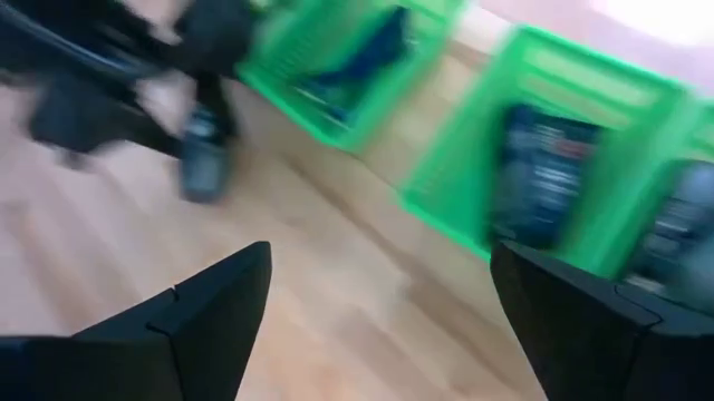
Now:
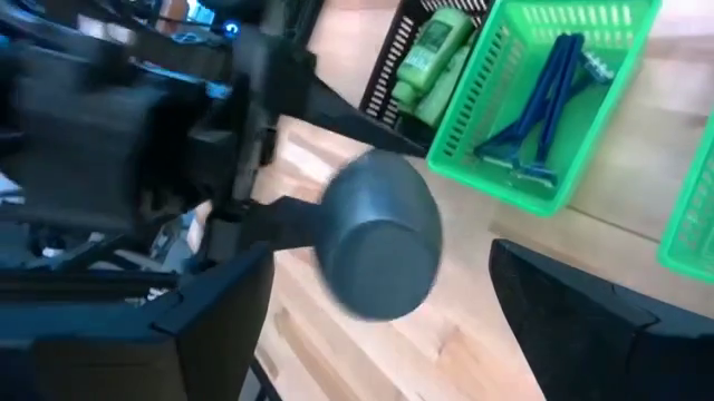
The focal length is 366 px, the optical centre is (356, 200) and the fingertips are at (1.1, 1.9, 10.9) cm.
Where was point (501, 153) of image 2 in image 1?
[315, 88]
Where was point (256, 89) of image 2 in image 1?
out of view
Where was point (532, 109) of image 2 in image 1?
[350, 60]
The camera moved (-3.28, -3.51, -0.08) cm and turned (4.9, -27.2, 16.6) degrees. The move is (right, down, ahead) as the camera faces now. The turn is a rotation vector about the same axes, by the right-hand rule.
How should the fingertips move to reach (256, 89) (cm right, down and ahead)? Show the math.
Match in image 1: out of view, so can't triangulate
Estimated depth ≈ 16.7 cm
Right of the camera = (x - centre x) * depth / focal length = (256 - 356) * 16.7 / 366 = -4.6 cm
Down from the camera = (y - centre y) * depth / focal length = (89 - 200) * 16.7 / 366 = -5.1 cm
From the fingertips = (right, down, depth) - fingertips = (-4.6, -5.1, 16.7) - (1.1, 1.9, 10.9) = (-5.7, -7.0, 5.8) cm
Between the fingers? no
